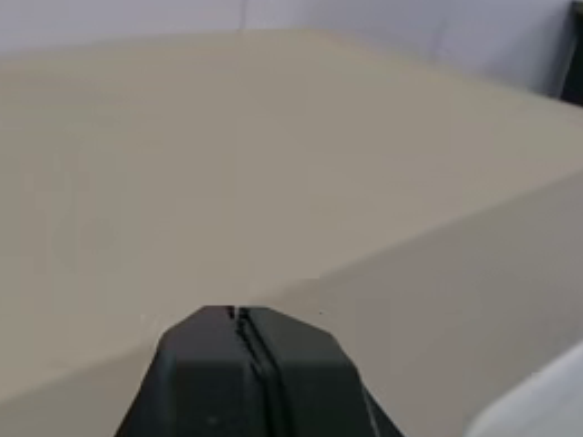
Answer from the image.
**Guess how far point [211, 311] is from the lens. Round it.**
It's 0.09 m away.

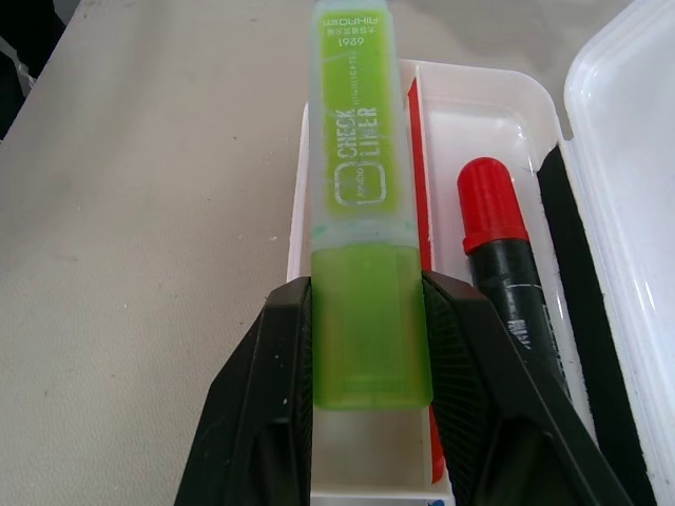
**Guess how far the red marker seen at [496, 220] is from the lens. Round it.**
It's 0.13 m away.

